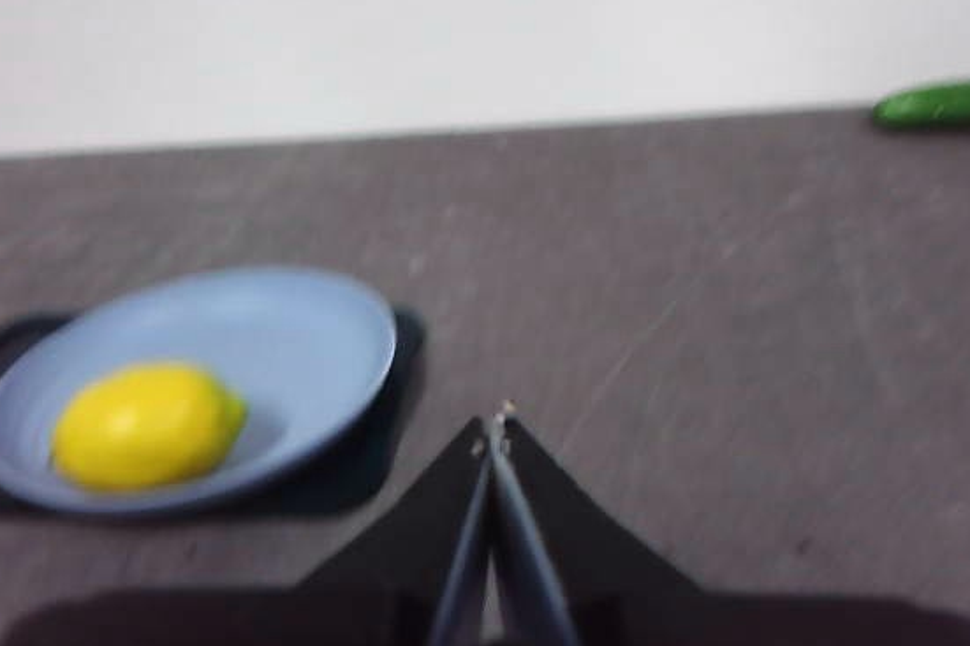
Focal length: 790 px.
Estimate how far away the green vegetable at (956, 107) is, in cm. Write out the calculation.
Physical size ~ 4.4 cm
Endpoints: (956, 81), (956, 129)
Size in pixels = 129 - 81 = 48 px
Distance from the camera = focal length * physical size / size in pixels = 790 * 4.4 / 48 = 72.4 cm
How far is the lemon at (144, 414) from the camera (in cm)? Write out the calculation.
Physical size ~ 5.7 cm
Endpoints: (136, 365), (156, 488)
Size in pixels = sqrt((156 - 136)**2 + (488 - 365)**2) = 125 px
Distance from the camera = focal length * physical size / size in pixels = 790 * 5.7 / 125 = 36.0 cm
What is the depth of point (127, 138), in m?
0.816
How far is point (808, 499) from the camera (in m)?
0.345
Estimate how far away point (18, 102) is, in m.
0.801
